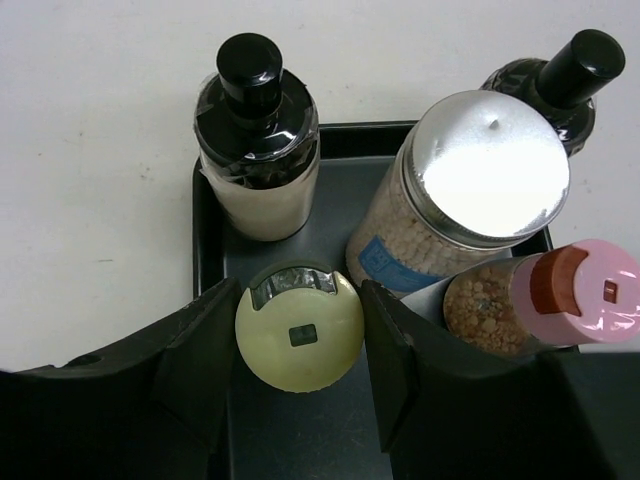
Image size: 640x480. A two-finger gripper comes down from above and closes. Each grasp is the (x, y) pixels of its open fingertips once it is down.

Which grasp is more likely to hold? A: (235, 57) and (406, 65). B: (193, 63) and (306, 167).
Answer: B

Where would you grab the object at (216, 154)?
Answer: [[188, 105], [327, 122]]

